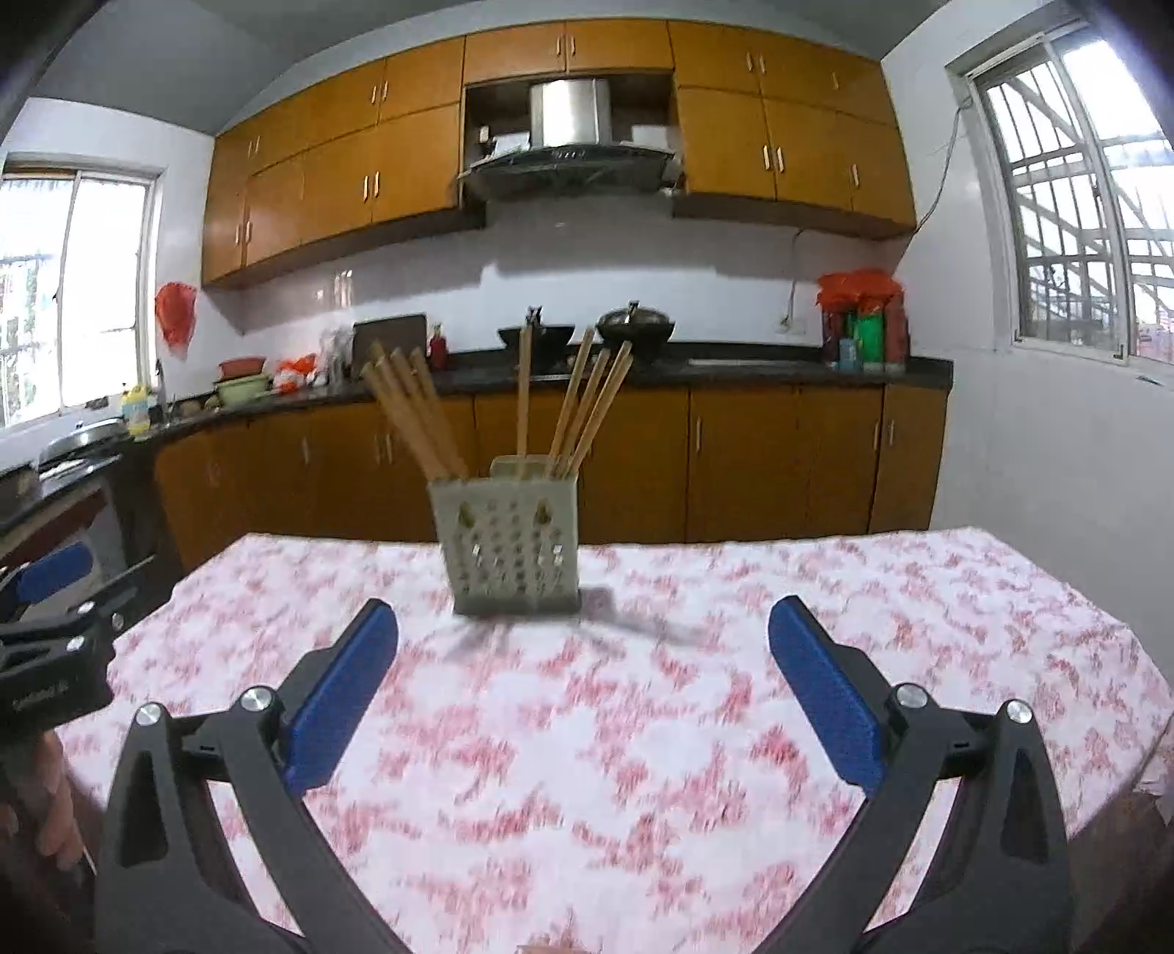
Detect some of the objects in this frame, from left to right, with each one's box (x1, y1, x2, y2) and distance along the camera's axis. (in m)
1. wooden cabinet: [370, 103, 460, 222]; 1.429 m
2. range hood: [461, 79, 673, 200]; 1.351 m
3. wooden chopstick: [564, 342, 633, 476]; 0.332 m
4. wooden cabinet: [579, 387, 690, 544]; 1.591 m
5. wooden cabinet: [677, 89, 776, 200]; 1.377 m
6. wooden cabinet: [688, 386, 809, 542]; 1.556 m
7. wooden cabinet: [765, 99, 851, 209]; 1.354 m
8. wooden cabinet: [800, 386, 883, 537]; 1.478 m
9. wooden cabinet: [837, 115, 916, 226]; 1.311 m
10. wooden cabinet: [869, 385, 948, 533]; 1.455 m

